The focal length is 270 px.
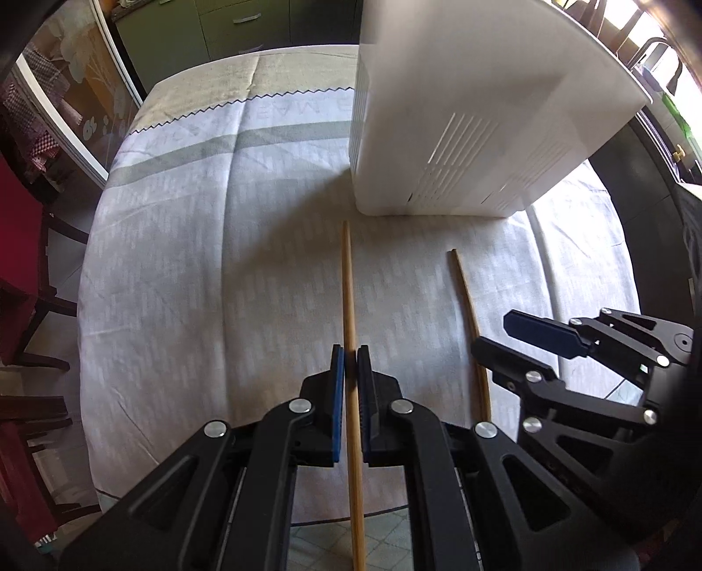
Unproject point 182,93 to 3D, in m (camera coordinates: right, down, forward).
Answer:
(-0.188, -0.219, 0.201)

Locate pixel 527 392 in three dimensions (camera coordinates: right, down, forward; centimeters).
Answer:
(7.5, 4.4, 8.9)

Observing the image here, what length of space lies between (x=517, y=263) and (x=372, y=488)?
0.618 ft

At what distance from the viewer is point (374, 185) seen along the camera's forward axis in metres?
0.14

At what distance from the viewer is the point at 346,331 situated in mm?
131

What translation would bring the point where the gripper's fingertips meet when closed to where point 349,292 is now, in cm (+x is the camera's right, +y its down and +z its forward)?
(0.1, -3.2, 0.8)

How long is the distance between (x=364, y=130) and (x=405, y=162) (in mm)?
26

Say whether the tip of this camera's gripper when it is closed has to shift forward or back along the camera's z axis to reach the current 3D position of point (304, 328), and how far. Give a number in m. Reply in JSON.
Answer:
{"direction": "forward", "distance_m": 0.023}

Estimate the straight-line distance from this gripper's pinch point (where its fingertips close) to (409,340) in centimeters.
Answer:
4.5

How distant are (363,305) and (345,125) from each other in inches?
5.89

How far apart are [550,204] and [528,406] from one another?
0.21 meters

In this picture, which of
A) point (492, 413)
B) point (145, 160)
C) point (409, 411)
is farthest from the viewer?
point (145, 160)

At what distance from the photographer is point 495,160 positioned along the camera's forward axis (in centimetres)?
11.3

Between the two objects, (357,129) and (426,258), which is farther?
(426,258)

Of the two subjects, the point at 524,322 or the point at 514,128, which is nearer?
the point at 514,128

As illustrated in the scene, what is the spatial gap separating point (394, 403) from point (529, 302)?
6.07 inches

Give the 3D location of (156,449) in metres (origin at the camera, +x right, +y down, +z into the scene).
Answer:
(-0.130, 0.110, 0.123)

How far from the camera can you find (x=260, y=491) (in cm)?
4.5

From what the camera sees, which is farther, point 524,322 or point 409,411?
point 524,322

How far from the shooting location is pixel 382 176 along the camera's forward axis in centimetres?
13.0

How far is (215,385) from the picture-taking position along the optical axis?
0.14m

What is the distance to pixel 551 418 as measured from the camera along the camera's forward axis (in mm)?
76

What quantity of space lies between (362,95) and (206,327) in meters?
0.15

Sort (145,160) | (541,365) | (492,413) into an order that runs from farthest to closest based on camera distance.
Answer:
1. (145,160)
2. (492,413)
3. (541,365)

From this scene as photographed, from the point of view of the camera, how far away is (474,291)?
168mm

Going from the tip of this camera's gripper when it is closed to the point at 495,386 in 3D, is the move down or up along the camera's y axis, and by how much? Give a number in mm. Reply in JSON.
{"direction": "down", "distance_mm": 31}

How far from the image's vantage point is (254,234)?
16.5 cm
